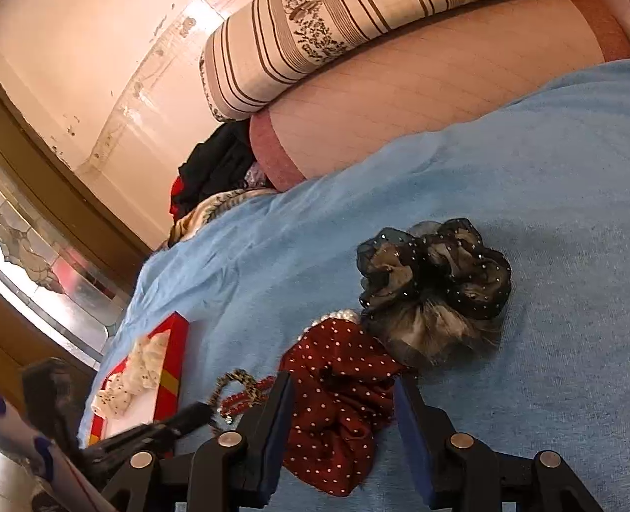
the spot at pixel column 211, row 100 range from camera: 0.53 metres
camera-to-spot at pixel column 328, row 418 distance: 0.14 metres
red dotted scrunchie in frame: true
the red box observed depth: 0.37 metres
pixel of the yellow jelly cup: not found
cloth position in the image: column 595, row 332
